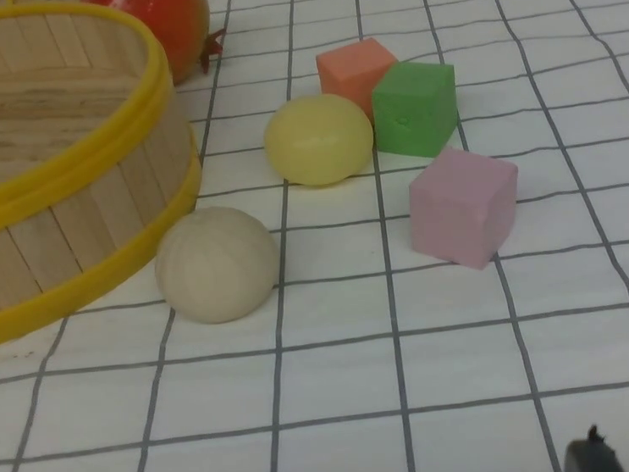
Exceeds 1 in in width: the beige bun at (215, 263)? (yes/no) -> yes
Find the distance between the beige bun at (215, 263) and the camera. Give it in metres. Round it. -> About 0.31 m from the camera.
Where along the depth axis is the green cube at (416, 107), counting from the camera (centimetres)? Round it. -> About 38 cm from the camera.
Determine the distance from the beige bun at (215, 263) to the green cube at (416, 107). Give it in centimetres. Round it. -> Just about 14 cm.
